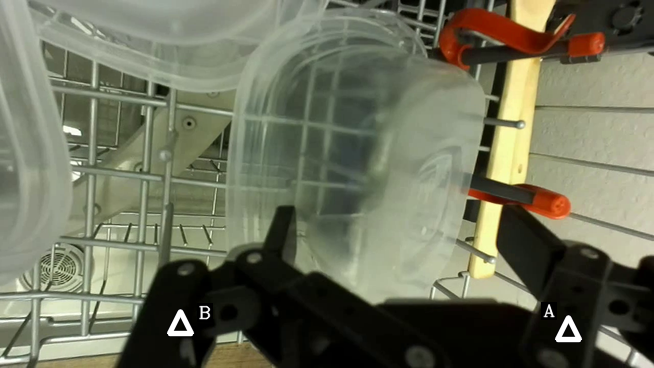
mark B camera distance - 8.7 cm
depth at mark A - 7.8 cm
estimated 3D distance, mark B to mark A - 8.4 cm
